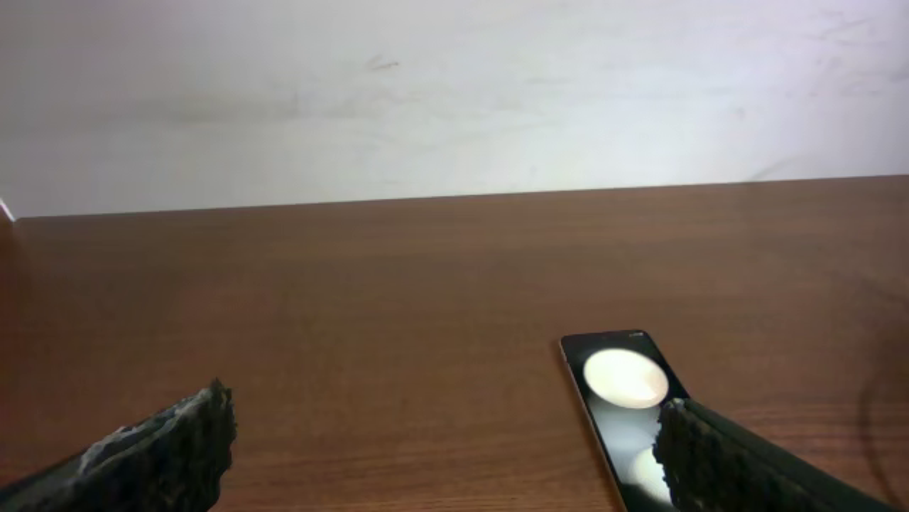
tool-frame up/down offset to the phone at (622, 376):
6 in down
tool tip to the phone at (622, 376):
10 in
